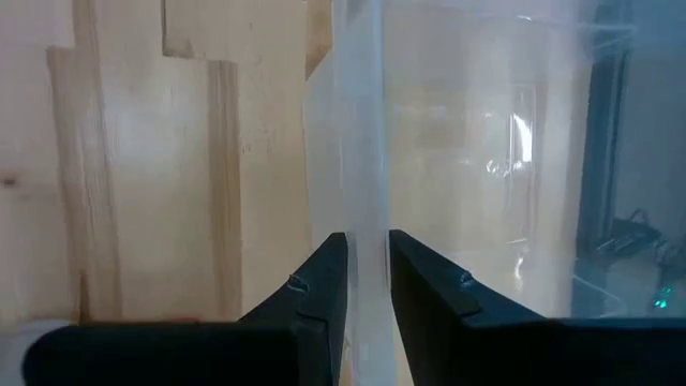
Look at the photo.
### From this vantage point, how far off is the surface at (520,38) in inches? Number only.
11.4

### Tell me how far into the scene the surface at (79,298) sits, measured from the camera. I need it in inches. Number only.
8.1

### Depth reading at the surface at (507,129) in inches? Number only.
11.7

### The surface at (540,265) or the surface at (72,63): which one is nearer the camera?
surface at (72,63)

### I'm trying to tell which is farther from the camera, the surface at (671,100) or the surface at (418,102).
surface at (671,100)

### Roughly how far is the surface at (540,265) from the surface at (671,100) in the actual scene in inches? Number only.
7.8

